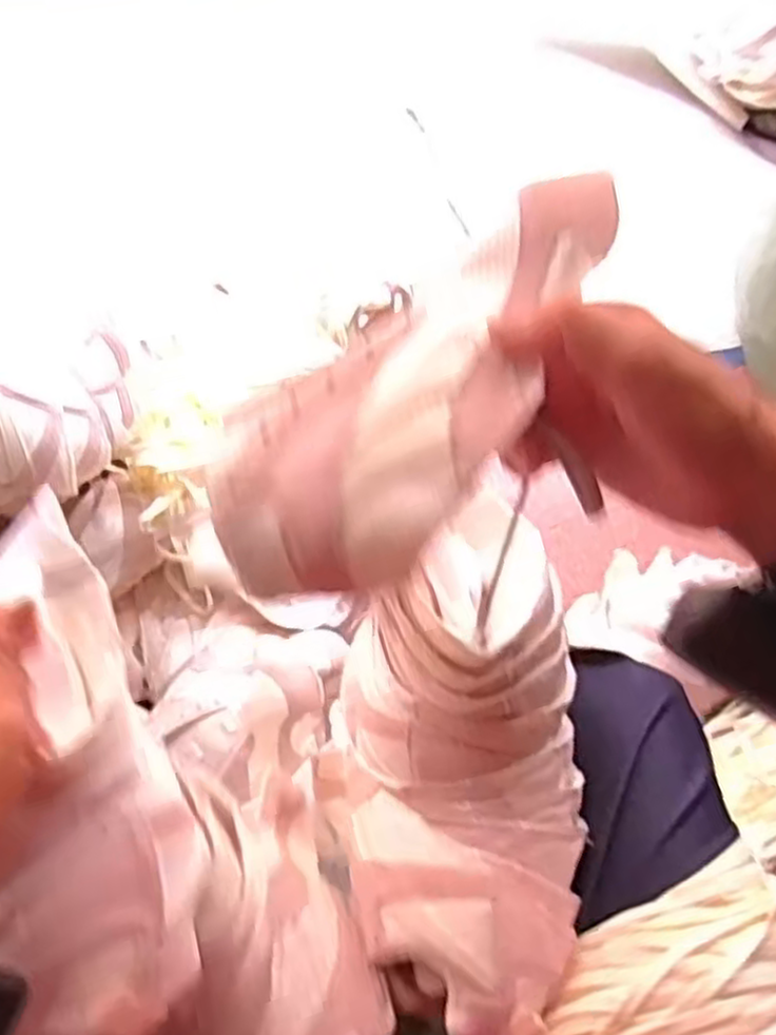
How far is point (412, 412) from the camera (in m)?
0.26
